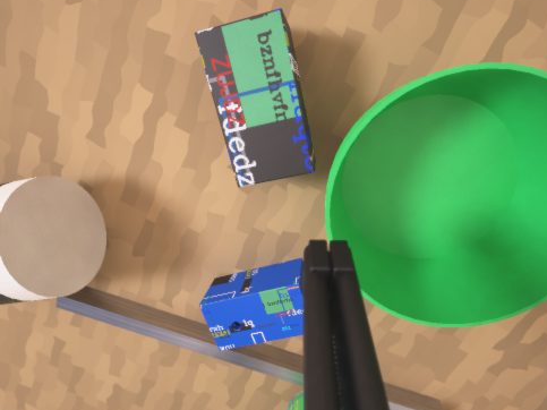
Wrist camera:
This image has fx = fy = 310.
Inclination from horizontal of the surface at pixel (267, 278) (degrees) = 90
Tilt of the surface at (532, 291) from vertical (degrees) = 1
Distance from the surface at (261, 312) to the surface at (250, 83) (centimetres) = 12
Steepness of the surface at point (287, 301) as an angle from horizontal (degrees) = 0
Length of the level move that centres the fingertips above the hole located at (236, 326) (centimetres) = 9
